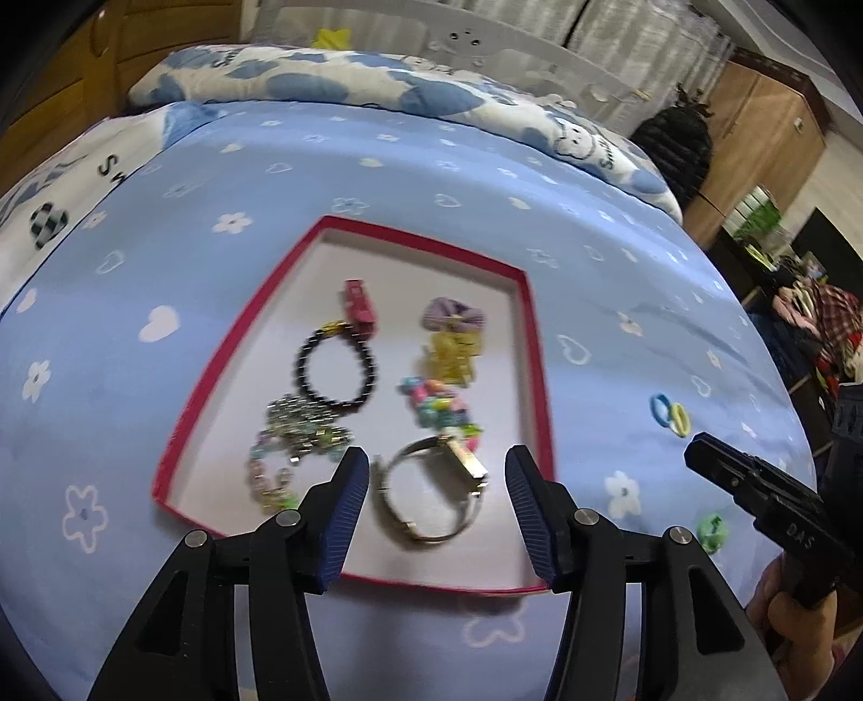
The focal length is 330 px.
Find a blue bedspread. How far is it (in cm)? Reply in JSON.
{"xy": [639, 317], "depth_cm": 40.3}
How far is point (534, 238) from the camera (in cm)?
42.8
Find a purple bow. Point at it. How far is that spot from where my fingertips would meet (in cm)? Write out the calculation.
Where the fingertips would meet: at (435, 456), depth ≈ 13.1 cm
Purple bow: at (445, 315), depth ≈ 26.9 cm
Forward = object depth - fingertip depth = 26.9 - 13.1 = 13.8 cm
Right of the fingertips ≈ 0.8 cm
Down from the fingertips ≈ -7.9 cm
Distance = √(forward² + right² + down²) = √(13.8² + 0.8² + (-7.9)²) = 15.9 cm
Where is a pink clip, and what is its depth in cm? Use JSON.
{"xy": [357, 305], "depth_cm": 24.9}
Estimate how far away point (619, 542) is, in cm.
6.4
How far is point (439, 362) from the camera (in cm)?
23.6
